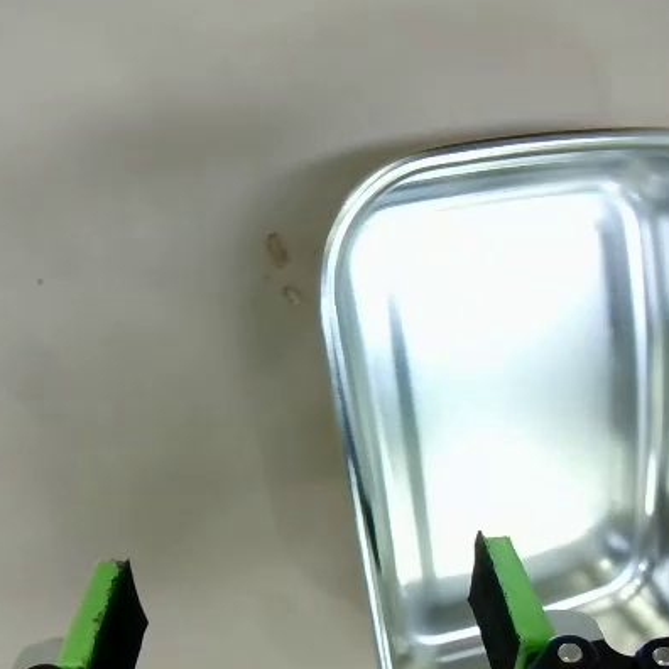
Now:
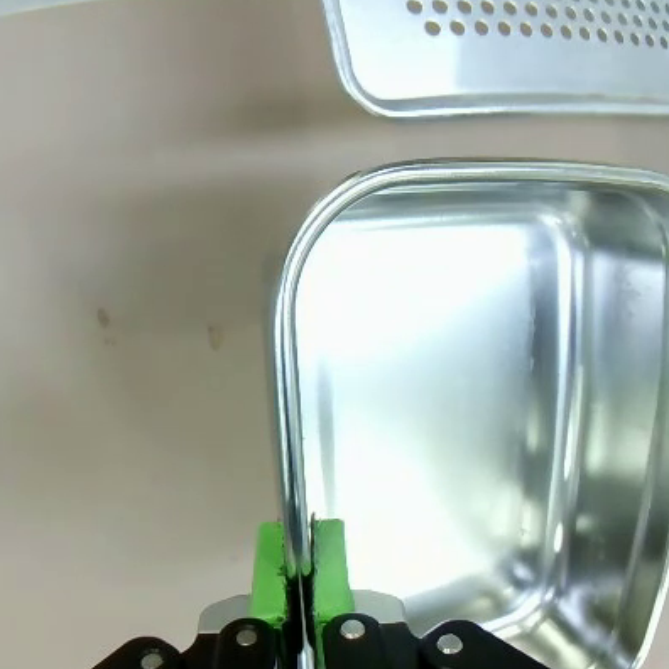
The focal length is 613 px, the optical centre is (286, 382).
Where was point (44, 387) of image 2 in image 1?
[187, 374]
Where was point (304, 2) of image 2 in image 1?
out of view
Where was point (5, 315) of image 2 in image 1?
[109, 256]
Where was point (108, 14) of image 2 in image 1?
out of view
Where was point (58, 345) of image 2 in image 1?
[205, 301]
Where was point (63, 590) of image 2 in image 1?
out of view
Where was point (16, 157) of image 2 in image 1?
out of view
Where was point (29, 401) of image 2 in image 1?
[162, 398]
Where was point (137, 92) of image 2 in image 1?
out of view
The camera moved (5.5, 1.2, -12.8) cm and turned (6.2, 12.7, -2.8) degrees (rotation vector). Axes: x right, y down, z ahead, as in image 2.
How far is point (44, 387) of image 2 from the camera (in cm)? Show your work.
In image 1: (187, 374)
Lens distortion: too large to triangulate
Estimated depth ~ 30.2 cm
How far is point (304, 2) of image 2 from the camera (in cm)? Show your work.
In image 1: out of view, so can't triangulate
Estimated depth ~ 29.9 cm
